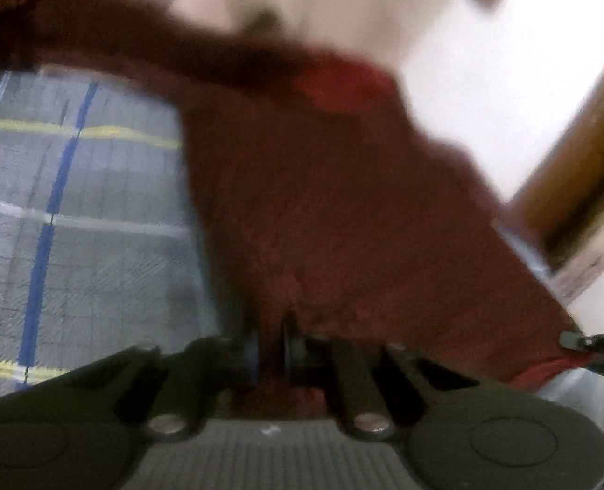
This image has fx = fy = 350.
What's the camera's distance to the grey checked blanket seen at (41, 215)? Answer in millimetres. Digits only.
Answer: 184
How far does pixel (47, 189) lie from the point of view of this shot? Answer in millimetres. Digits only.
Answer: 199
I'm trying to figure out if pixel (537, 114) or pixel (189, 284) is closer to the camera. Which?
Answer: pixel (189, 284)
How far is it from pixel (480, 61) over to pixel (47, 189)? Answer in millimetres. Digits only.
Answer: 748
